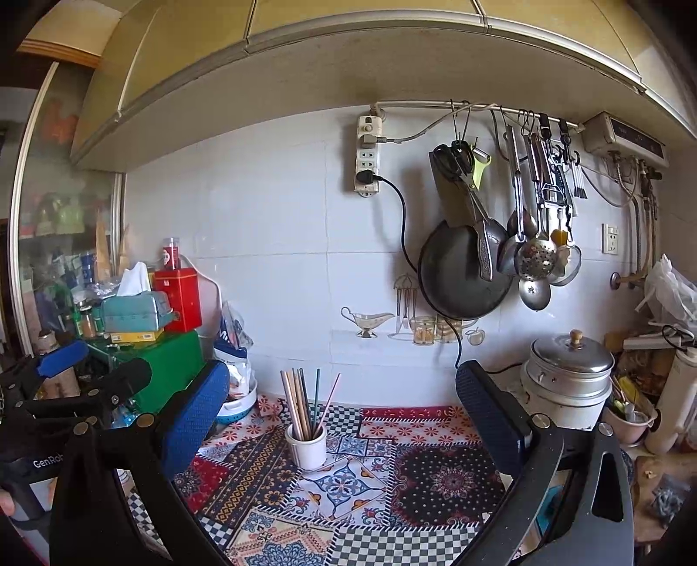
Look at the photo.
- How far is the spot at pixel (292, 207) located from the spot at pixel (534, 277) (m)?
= 0.620
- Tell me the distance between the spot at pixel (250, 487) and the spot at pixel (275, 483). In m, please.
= 0.056
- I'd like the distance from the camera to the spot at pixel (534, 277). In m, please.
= 0.499
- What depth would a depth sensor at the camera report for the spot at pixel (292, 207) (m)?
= 0.667
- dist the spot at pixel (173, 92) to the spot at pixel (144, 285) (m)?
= 0.522
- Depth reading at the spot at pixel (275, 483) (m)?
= 0.458
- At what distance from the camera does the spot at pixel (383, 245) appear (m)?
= 0.632
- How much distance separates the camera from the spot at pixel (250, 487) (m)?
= 0.438
